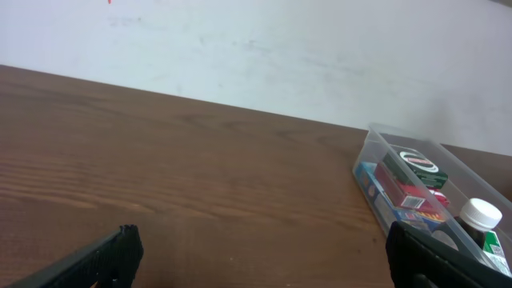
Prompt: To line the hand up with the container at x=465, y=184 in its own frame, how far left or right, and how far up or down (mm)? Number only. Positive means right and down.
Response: 310, 150

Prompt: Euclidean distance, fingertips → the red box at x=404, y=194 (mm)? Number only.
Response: 344

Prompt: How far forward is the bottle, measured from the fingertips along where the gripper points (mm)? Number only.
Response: 136

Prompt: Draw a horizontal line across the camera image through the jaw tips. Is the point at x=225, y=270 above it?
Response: no

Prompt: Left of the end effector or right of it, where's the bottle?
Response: right

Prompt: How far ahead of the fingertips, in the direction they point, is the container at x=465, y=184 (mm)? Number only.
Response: 249

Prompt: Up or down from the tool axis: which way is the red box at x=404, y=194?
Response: down

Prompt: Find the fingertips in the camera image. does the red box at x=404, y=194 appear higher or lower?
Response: higher

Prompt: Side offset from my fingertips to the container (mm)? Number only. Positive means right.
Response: 310

